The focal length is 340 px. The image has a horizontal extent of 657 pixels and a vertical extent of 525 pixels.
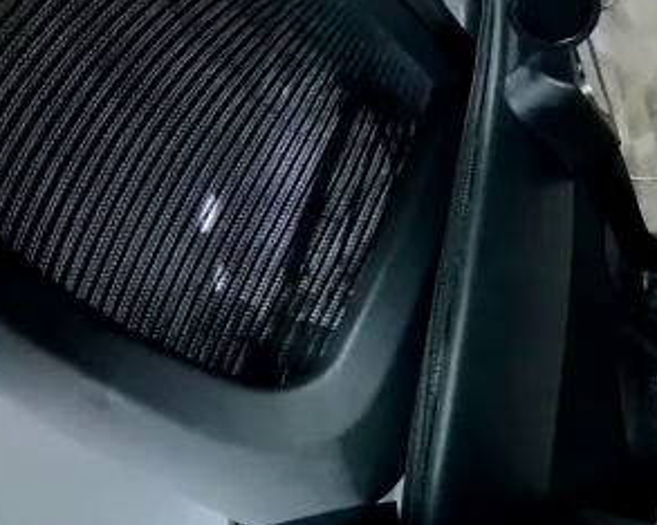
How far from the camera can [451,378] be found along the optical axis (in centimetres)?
8.4

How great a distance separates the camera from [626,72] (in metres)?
1.175

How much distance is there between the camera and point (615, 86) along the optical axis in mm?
1223

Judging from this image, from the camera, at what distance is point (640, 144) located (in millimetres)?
977
